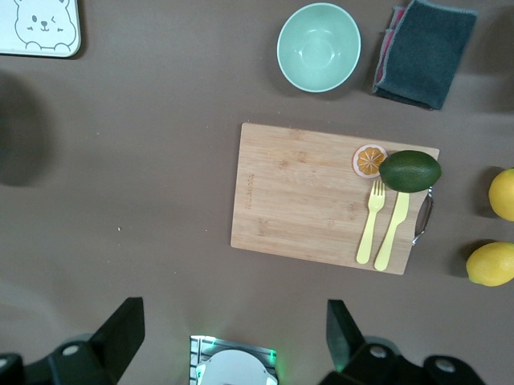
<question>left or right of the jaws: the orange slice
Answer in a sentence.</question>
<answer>I'm going with right.</answer>
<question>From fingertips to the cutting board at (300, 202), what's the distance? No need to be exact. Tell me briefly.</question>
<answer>Estimated at 41 cm.</answer>
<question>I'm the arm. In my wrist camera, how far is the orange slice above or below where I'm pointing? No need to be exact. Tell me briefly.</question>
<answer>About 8 cm up.</answer>
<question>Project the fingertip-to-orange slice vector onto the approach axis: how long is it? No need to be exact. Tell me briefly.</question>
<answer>About 36 cm along the axis.</answer>
